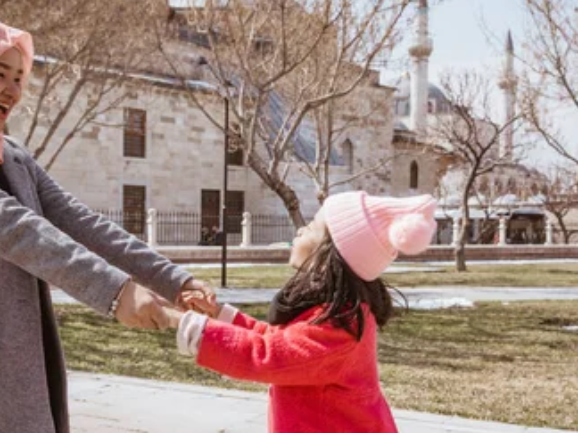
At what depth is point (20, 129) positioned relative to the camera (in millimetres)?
28288

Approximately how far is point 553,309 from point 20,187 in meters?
13.7

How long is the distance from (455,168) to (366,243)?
44.4 metres

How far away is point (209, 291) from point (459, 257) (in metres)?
24.3

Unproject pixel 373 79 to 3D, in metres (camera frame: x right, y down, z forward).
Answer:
(3.85, -6.22, 37.04)

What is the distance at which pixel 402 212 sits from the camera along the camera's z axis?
2.21 meters

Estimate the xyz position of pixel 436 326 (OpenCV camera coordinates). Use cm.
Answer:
(221, 167, 1210)

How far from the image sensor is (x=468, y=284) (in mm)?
20863

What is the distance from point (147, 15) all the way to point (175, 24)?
1161 mm

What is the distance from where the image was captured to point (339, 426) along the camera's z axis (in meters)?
2.23

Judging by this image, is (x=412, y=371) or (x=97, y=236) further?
(x=412, y=371)

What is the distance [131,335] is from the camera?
10.9 meters

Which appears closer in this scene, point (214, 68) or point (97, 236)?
point (97, 236)

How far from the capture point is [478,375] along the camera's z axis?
820cm

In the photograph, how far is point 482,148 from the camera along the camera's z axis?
2382cm

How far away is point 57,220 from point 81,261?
61 centimetres

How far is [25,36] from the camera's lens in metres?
2.25

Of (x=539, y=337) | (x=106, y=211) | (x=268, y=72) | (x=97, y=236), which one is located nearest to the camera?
(x=97, y=236)

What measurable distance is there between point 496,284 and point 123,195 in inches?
734

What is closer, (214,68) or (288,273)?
(214,68)

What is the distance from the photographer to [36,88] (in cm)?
2710

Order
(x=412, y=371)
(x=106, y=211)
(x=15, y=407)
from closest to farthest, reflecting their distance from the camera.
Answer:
(x=15, y=407) < (x=412, y=371) < (x=106, y=211)

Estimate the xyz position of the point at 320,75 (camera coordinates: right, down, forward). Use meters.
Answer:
(0.61, -2.75, 15.94)
